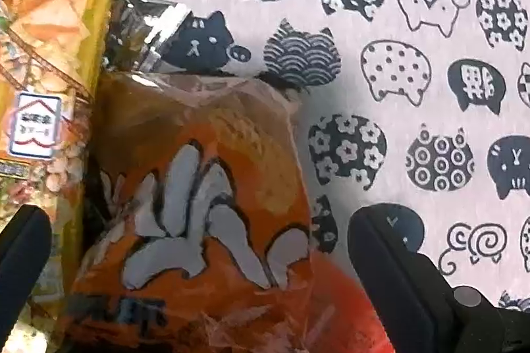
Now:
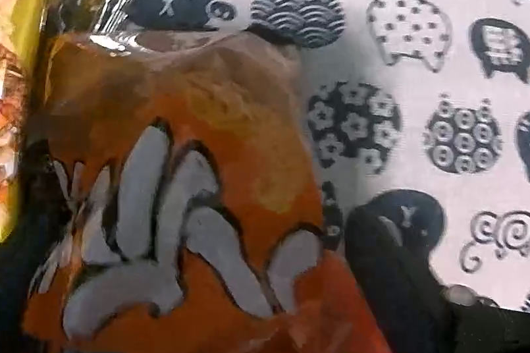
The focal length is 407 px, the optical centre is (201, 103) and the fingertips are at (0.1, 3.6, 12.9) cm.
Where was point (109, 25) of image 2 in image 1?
[146, 63]
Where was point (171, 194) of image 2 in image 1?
[200, 194]
